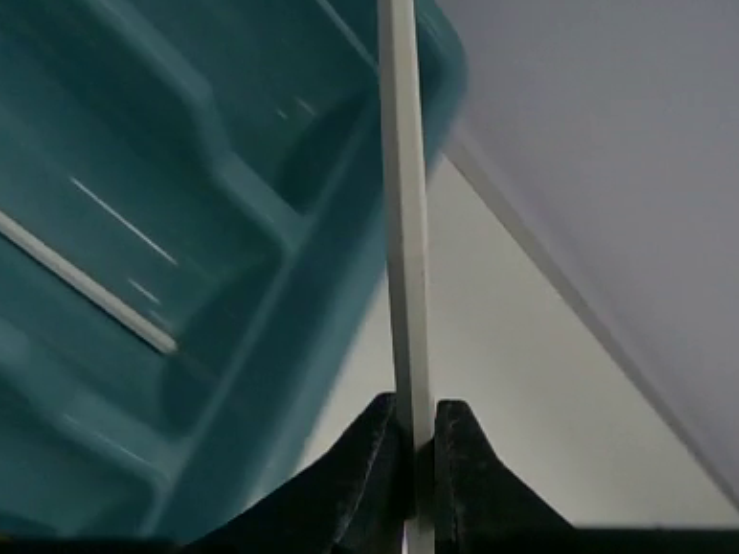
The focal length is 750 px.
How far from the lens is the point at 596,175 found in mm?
532

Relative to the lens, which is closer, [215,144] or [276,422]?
[276,422]

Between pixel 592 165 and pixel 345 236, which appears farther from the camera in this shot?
pixel 592 165

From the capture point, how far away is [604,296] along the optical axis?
63.7 cm

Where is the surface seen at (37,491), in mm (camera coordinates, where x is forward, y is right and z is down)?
(295, -127, 83)

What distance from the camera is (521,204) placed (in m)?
0.58

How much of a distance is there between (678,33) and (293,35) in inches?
8.57

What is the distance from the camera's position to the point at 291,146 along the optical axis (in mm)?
402

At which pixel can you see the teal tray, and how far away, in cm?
[75, 104], 31.3 cm

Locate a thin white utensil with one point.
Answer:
(403,200)

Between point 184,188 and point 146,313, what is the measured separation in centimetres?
5.9

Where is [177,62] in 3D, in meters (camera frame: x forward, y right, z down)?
(0.296, -0.072, -0.080)

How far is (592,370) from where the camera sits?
64.0 cm

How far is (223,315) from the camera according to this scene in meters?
0.35

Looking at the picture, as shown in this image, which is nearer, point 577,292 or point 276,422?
point 276,422

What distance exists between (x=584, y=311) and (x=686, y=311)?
0.281 feet

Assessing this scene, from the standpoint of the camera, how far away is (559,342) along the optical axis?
0.61 metres

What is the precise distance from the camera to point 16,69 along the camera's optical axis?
0.30 m

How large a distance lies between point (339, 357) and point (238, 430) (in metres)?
0.05
